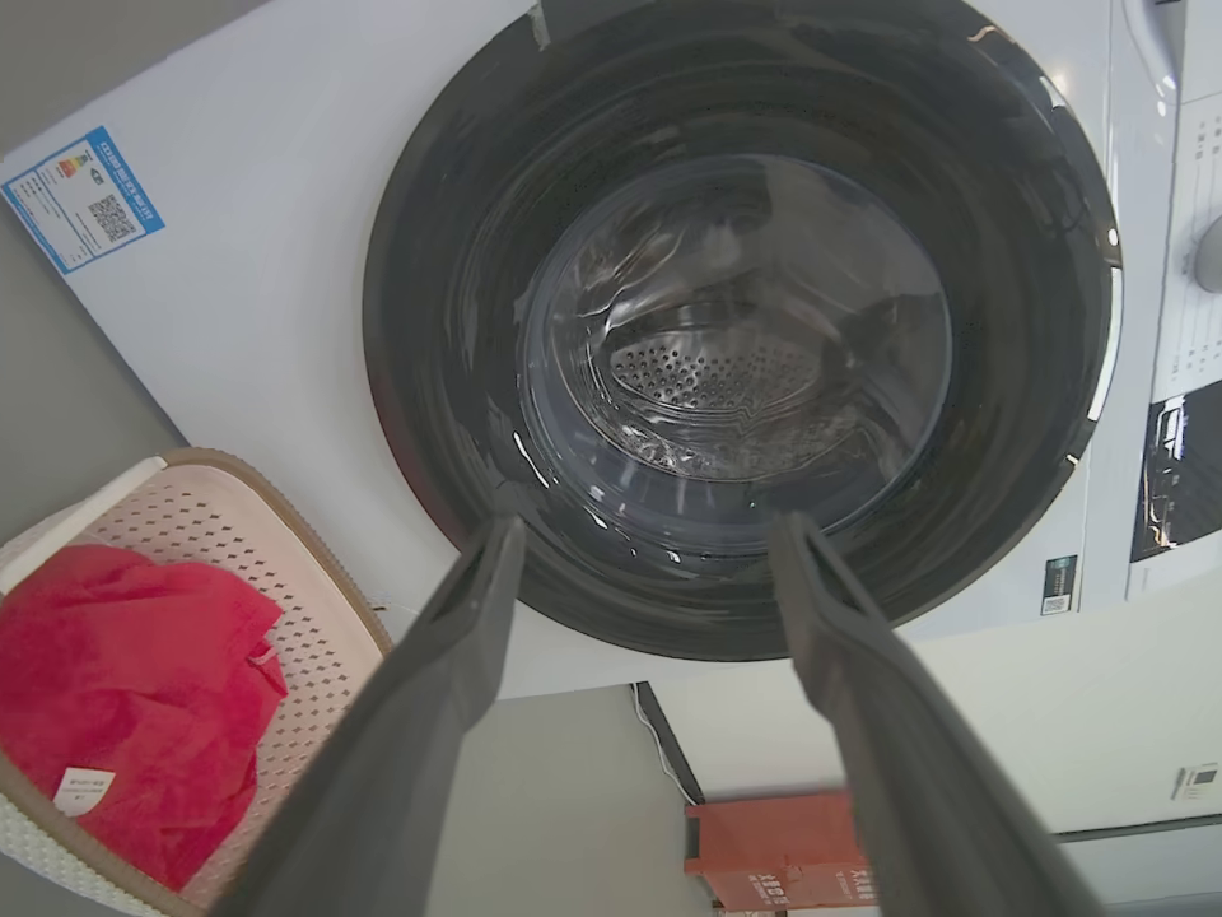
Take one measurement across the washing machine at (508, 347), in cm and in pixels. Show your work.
Real size ≈ 75.0 cm
Opposite edges: (116, 347), (1157, 347)
Size in the image = 1157 − 116 = 1041 px
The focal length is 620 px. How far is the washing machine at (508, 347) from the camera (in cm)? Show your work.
Distance = focal length × real size ÷ size in the image = 620 × 75.0 ÷ 1041 = 44.7 cm
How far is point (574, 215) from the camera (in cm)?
38.7
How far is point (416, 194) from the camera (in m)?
0.356
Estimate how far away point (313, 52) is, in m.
0.350
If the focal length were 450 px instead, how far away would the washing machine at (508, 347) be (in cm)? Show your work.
Distance = focal length × real size ÷ size in the image = 450 × 75.0 ÷ 1041 = 32.4 cm
